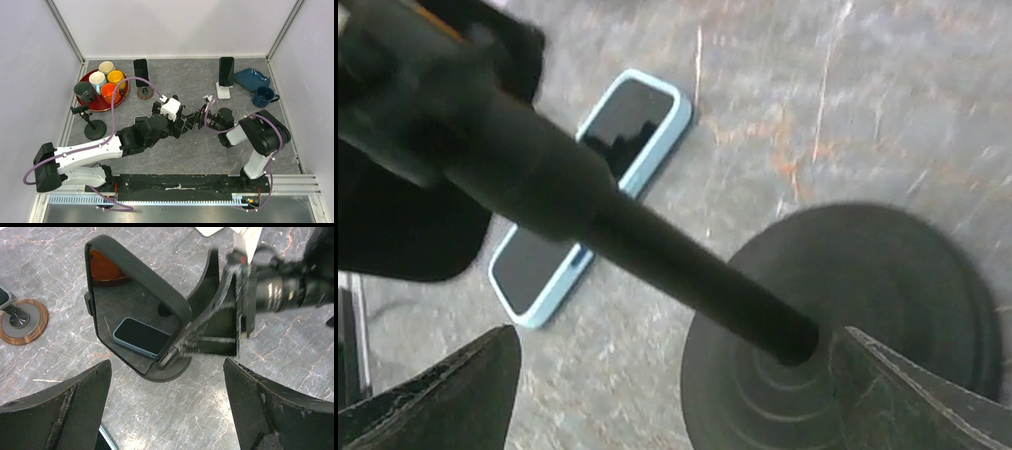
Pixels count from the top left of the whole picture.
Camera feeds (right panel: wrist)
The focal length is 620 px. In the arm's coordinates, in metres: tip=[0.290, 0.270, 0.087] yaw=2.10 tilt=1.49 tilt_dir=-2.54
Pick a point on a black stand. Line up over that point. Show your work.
Black stand: at (892, 333)
Spot straight below the gripper: (675, 341)
Gap right in the picture ≈ 0.030 m
Gap up in the picture ≈ 0.018 m
Picture right, in the arm's axes = (cos(yaw), sin(yaw)) = (cos(2.10), sin(2.10)) = (-0.505, 0.863)
Picture up, in the arm's axes = (-sin(yaw), cos(yaw)) = (-0.863, -0.505)
Move = gap right × picture right + gap up × picture up = 0.030 × (-0.505, 0.863) + 0.018 × (-0.863, -0.505) = (-0.031, 0.017) m
Target = tip + move = (0.290, 0.270) + (-0.031, 0.017) = (0.259, 0.287) m
Distance to move = √((-0.031)² + 0.017²) = 0.035 m
Lined up to begin with (within 0.02 m)? 0.035 ≥ 0.02, so no
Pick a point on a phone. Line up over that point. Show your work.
Phone: at (635, 128)
Spot straight below the gripper: (675, 341)
Gap right in the picture ≈ -0.081 m
Gap up in the picture ≈ 0.176 m
Picture right, in the arm's axes = (cos(yaw), sin(yaw)) = (cos(2.10), sin(2.10)) = (-0.505, 0.863)
Picture up, in the arm's axes = (-sin(yaw), cos(yaw)) = (-0.863, -0.505)
Move = gap right × picture right + gap up × picture up = -0.081 × (-0.505, 0.863) + 0.176 × (-0.863, -0.505) = (-0.111, -0.159) m
Target = tip + move = (0.290, 0.270) + (-0.111, -0.159) = (0.179, 0.111) m
Distance to move = √((-0.111)² + (-0.159)²) = 0.194 m
Lined up to begin with (within 0.02 m)? 0.194 ≥ 0.02, so no
